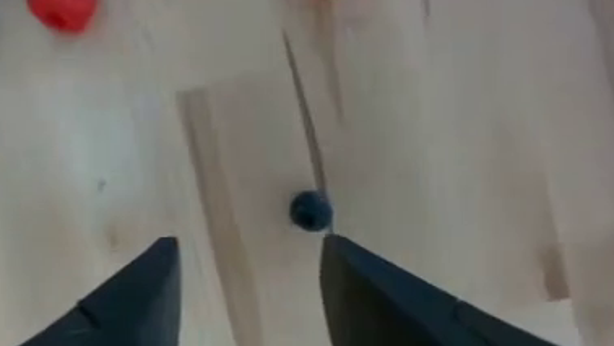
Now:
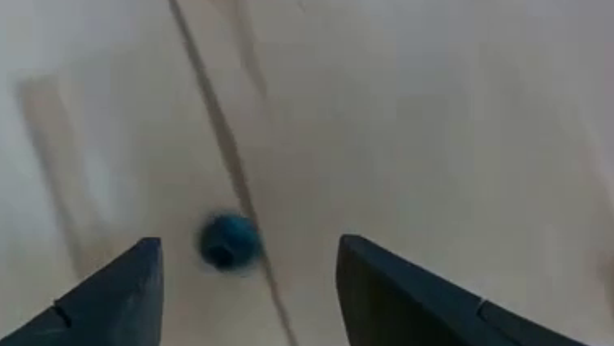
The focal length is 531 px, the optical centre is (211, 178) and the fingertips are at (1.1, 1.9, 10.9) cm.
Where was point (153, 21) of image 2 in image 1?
[273, 61]
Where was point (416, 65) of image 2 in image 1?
[440, 108]
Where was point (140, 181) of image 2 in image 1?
[254, 166]
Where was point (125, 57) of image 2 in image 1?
[252, 83]
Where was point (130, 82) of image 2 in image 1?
[254, 99]
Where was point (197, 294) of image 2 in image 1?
[288, 245]
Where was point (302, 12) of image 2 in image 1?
[372, 65]
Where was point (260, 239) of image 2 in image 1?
[330, 212]
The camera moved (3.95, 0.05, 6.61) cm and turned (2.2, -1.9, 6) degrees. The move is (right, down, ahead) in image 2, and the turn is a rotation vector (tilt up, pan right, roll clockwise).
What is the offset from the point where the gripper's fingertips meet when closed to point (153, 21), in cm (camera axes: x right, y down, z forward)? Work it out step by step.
In image 1: (273, 61)
Lens distortion: small
Corrected for the turn = (273, 61) rotated by (-2.2, 1.9, -6) degrees = (279, 75)
Disparity in x = 279 - 153 = 126 px
Pixels from centre = 279 - 211 = 68 px
Depth = (focal length · move right - pixels from centre · move ahead) / disparity = (531 · 3.95 - 68 · 6.61) / 126 = (2097.45 - 449.48) / 126 = 1647.97 / 126 = 13.1 cm
Right of the camera = (x - centre x) · depth / focal length = (153 - 211) · 13.1 / 531 = -1.4 cm
Down from the camera = (y - centre y) · depth / focal length = (21 - 178) · 13.1 / 531 = -3.9 cm
From the fingertips = (right, down, depth) - fingertips = (-1.4, -3.9, 13.1) - (1.1, 1.9, 10.9) = (-2.5, -5.8, 2.2) cm
Between the fingers? no
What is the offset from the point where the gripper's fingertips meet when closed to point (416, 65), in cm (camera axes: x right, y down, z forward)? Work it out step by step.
In image 1: (440, 108)
Lens distortion: small
Corrected for the turn = (440, 108) rotated by (-2.2, 1.9, -6) degrees = (452, 103)
Disparity in y = 103 - 65 = 38 px
Pixels from centre = 103 - 178 = -75 px
Depth = (focal length · move down - pixels from centre · move ahead) / disparity = (531 · 0.05 - (-75) · 6.61) / 38 = (26.55 - (-495.75)) / 38 = 522.3 / 38 = 13.7 cm
Right of the camera = (x - centre x) · depth / focal length = (416 - 211) · 13.7 / 531 = 5.3 cm
Down from the camera = (y - centre y) · depth / focal length = (65 - 178) · 13.7 / 531 = -2.9 cm
From the fingertips = (right, down, depth) - fingertips = (5.3, -2.9, 13.7) - (1.1, 1.9, 10.9) = (4.2, -4.8, 2.8) cm
Between the fingers? no
